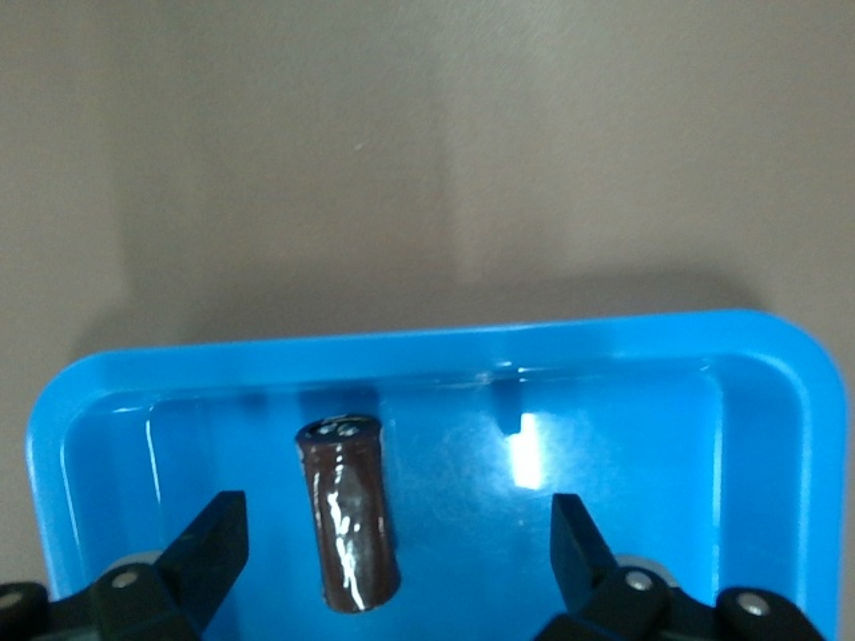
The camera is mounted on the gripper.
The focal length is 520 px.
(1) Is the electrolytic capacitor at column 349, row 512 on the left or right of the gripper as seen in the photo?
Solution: Left.
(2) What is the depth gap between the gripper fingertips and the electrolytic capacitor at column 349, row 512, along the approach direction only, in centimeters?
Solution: 0.6 centimeters.
